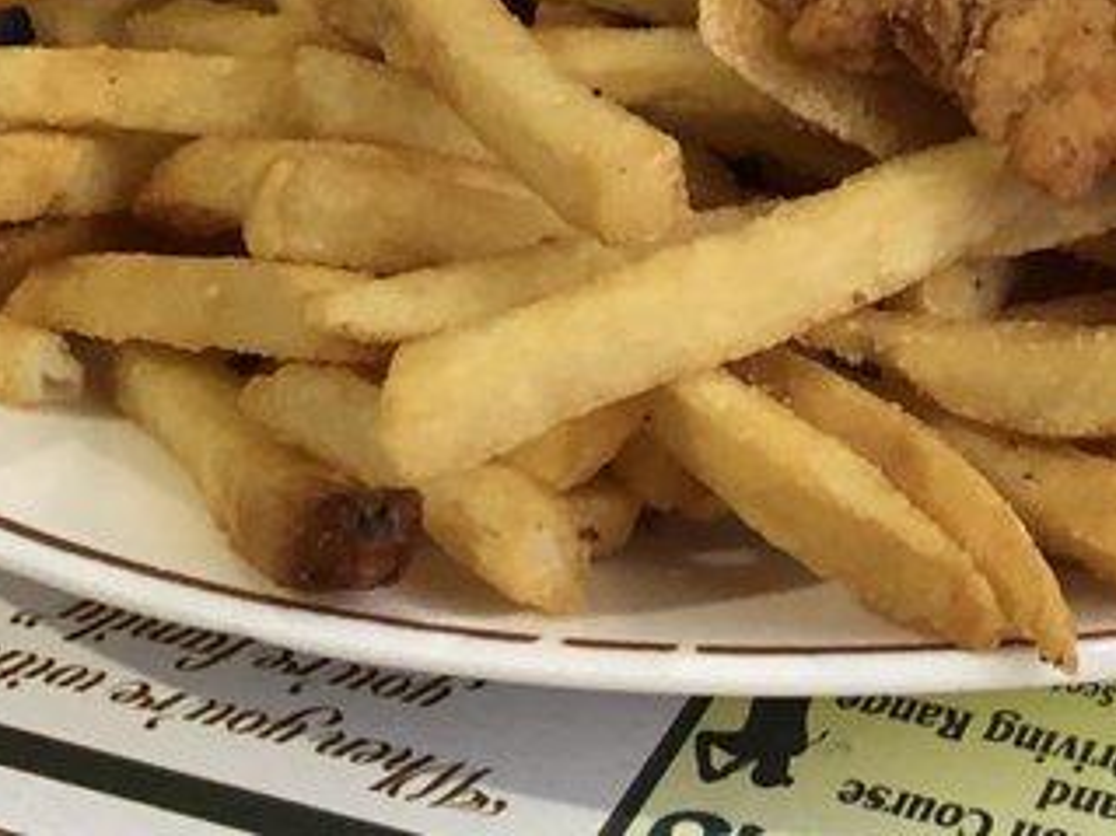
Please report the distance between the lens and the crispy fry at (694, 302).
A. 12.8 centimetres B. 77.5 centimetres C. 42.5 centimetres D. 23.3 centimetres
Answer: C.
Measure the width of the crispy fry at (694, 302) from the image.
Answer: 1.3 centimetres.
